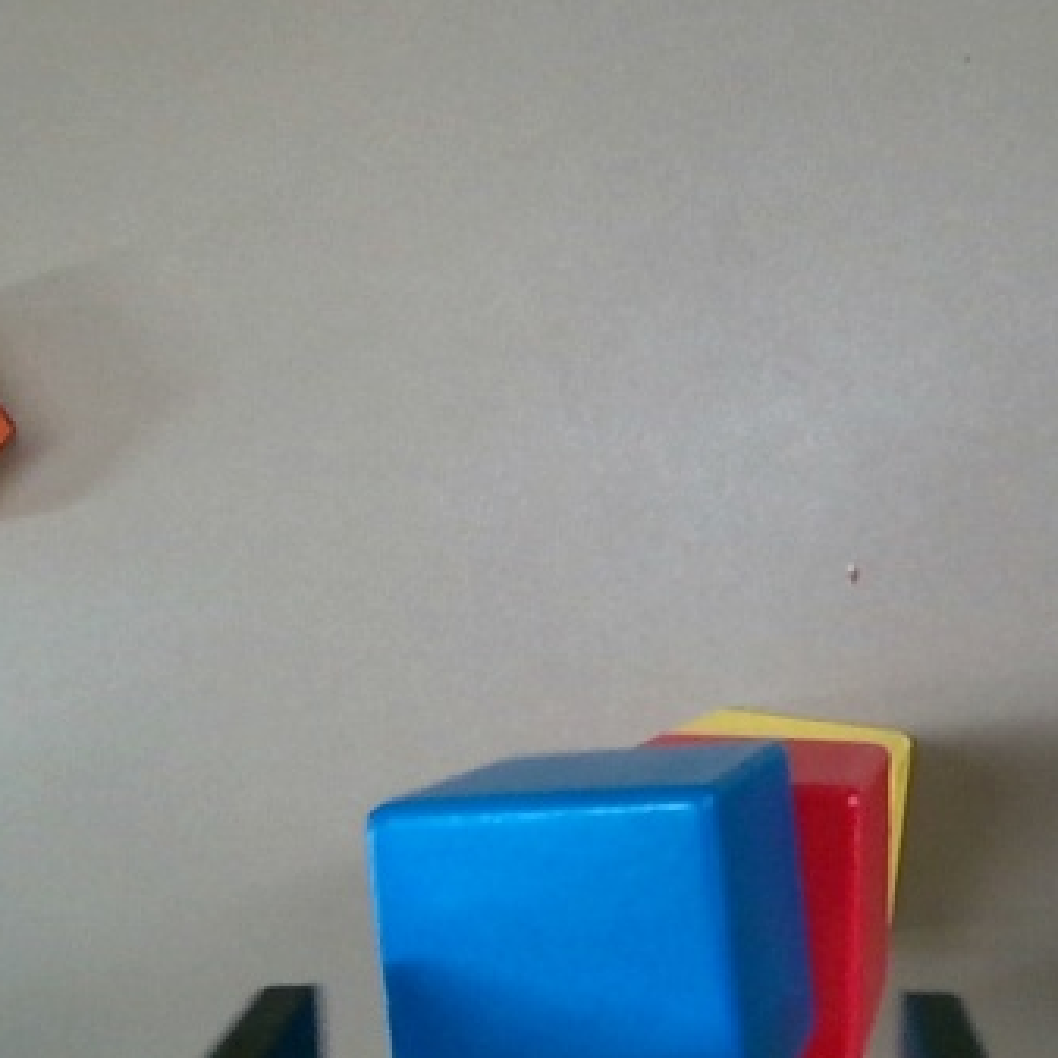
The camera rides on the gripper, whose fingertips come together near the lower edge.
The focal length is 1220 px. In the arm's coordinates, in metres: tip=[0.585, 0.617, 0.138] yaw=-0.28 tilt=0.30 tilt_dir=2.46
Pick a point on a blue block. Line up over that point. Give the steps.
Blue block: pixel (591, 912)
Going straight down, the gripper lands at: (621, 1043)
Offset right in the picture: about 0.002 m
Offset up in the picture: about 0.022 m
Picture right, in the arm's axes = (cos(yaw), sin(yaw)) = (cos(-0.28), sin(-0.28)) = (0.961, -0.276)
Picture up, in the arm's axes = (-sin(yaw), cos(yaw)) = (0.276, 0.961)
Move = offset right * picture right + offset up * picture up = 0.002 * (0.961, -0.276) + 0.022 * (0.276, 0.961) = (0.008, 0.021) m
Goal = tip + move = (0.585, 0.617) + (0.008, 0.021) = (0.593, 0.638) m
Length of the move = sqrt(0.008^2 + 0.021^2) = 0.022 m
Lined up before the move (within 0.02 m)? 0.022 >= 0.02, so no
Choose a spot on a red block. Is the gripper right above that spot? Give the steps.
Red block: pixel (836, 777)
Going straight down, the gripper lands at: (621, 1043)
Offset right in the picture: about 0.023 m
Offset up in the picture: about 0.032 m
Picture right, in the arm's axes = (cos(yaw), sin(yaw)) = (cos(-0.28), sin(-0.28)) = (0.961, -0.276)
Picture up, in the arm's axes = (-sin(yaw), cos(yaw)) = (0.276, 0.961)
Move = offset right * picture right + offset up * picture up = 0.023 * (0.961, -0.276) + 0.032 * (0.276, 0.961) = (0.031, 0.024) m
Goal = tip + move = (0.585, 0.617) + (0.031, 0.024) = (0.616, 0.641) m
Length of the move = sqrt(0.031^2 + 0.024^2) = 0.039 m
Lined up (within 0.02 m)? 0.039 >= 0.02, so no
